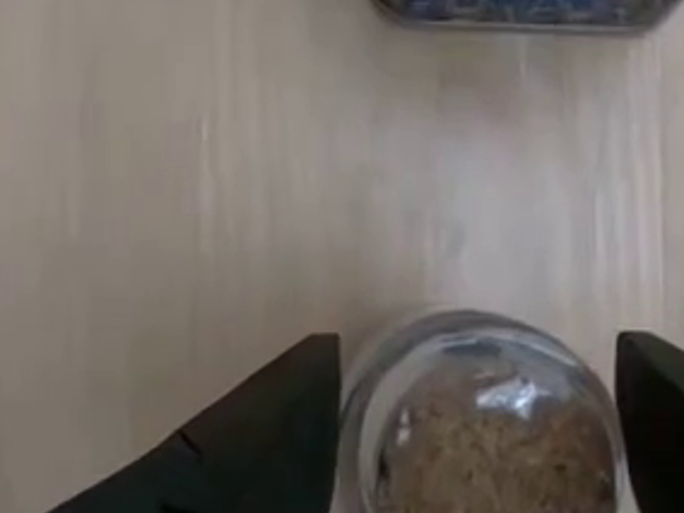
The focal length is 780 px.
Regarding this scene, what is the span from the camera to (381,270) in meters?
0.154

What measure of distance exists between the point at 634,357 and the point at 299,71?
9.0 centimetres

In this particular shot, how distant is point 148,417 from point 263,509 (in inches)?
3.51

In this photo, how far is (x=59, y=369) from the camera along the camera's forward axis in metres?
0.153

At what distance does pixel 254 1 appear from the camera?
0.156 meters

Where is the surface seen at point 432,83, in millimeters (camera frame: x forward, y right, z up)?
(155, 18, 35)

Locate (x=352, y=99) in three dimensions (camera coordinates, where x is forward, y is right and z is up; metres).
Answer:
(0.155, 0.002, 0.031)

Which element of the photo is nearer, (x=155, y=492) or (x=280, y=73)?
(x=155, y=492)

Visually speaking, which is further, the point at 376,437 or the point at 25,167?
the point at 25,167

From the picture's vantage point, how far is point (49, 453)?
0.152 meters

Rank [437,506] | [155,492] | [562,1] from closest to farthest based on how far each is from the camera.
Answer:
[155,492], [437,506], [562,1]

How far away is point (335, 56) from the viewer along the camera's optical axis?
0.510 feet

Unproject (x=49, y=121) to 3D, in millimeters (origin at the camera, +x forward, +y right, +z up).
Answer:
(155, -57, 26)

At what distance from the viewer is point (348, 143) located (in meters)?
0.155

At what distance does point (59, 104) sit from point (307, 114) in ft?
0.158

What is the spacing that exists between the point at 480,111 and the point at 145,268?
0.238 feet

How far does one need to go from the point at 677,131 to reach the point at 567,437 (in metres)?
0.085

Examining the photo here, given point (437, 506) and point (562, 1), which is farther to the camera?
point (562, 1)

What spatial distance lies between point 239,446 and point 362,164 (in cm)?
9.0

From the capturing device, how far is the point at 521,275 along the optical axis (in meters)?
0.153

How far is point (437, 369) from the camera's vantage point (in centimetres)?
10.0

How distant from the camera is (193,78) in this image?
6.12 inches

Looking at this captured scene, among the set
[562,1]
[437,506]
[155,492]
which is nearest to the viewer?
[155,492]
